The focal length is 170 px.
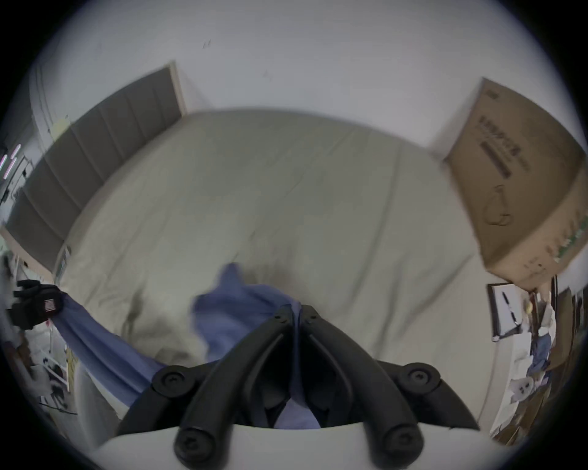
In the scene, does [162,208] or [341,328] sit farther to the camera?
[162,208]

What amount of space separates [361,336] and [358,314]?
37mm

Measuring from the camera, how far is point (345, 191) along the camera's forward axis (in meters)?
0.393

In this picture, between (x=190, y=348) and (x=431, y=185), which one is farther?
(x=431, y=185)

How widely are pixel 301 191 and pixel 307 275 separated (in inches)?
7.71

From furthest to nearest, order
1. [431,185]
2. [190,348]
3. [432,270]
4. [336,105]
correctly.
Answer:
1. [336,105]
2. [431,185]
3. [432,270]
4. [190,348]

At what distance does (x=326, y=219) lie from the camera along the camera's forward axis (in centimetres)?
34.6

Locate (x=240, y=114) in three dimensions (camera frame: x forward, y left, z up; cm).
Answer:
(67.6, 25.5, 57.5)

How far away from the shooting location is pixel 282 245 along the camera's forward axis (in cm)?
31.4

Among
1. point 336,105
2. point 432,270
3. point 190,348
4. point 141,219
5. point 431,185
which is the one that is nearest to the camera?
point 190,348

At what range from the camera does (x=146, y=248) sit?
0.979 ft

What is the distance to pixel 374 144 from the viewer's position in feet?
1.789

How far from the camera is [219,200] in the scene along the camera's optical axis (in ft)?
1.210

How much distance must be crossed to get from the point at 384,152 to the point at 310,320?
62.9 cm

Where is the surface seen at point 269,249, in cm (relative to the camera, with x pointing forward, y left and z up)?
(30.9, 4.3, -2.5)

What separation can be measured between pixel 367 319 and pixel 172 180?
22.87 inches

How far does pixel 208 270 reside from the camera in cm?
28.3

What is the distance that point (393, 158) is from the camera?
0.505 metres

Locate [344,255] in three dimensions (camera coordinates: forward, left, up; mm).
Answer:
(306, -92, -36)

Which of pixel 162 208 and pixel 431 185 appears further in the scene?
pixel 431 185

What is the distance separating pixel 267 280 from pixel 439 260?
37.1cm

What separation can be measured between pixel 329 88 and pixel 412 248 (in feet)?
2.288

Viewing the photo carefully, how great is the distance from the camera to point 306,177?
1.355 feet
